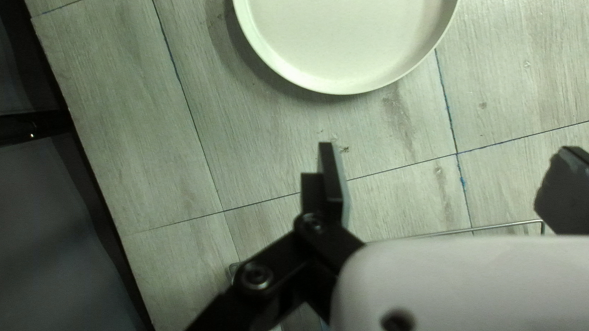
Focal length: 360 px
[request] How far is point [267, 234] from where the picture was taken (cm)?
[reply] It's 48.6 cm away.
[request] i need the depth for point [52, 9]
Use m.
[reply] Maybe 0.450 m.
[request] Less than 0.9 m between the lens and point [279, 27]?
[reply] Yep.
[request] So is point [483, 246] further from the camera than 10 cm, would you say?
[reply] Nope.
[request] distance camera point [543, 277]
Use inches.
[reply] Its depth is about 2.9 in.
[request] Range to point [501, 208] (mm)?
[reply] About 451 mm.
